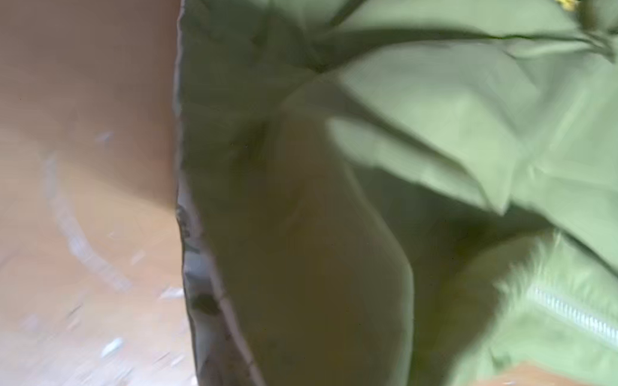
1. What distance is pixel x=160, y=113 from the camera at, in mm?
206 millimetres
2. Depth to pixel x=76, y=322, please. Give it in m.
0.19 metres
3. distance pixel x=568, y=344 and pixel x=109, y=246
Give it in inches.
12 inches
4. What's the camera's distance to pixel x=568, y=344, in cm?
29 centimetres
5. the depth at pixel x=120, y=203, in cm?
20 centimetres
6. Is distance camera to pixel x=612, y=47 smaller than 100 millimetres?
No
